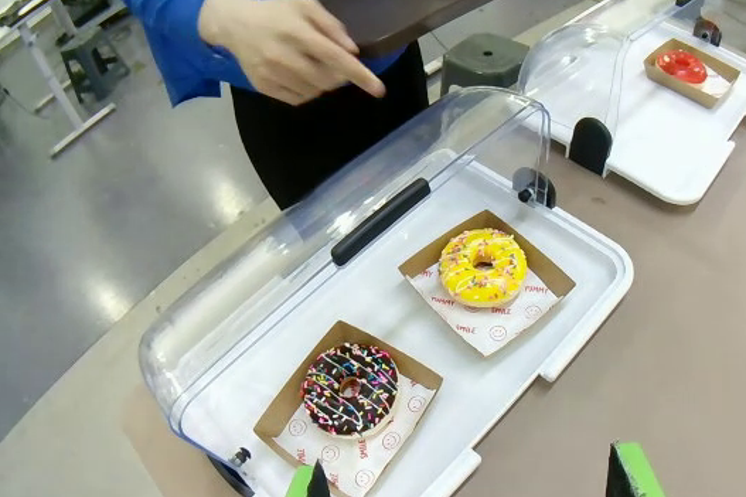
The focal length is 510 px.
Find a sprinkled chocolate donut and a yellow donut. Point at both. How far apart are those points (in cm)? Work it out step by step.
Sprinkled chocolate donut: at (351, 380), depth ≈ 46.9 cm
Yellow donut: at (483, 266), depth ≈ 54.6 cm
Gap across the image ≈ 16.9 cm
Depth gap = 54.6 - 46.9 = 7.7 cm
Straight-line distance = √(gap across the image² + depth gap²) = √(16.9² + 7.7²) = 18.6 cm
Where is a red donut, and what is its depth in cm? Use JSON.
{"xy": [681, 64], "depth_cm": 72.2}
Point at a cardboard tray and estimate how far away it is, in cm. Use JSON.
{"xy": [715, 64], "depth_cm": 74.5}
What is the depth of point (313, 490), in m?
0.126
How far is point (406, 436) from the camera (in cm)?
46.2
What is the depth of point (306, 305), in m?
0.556
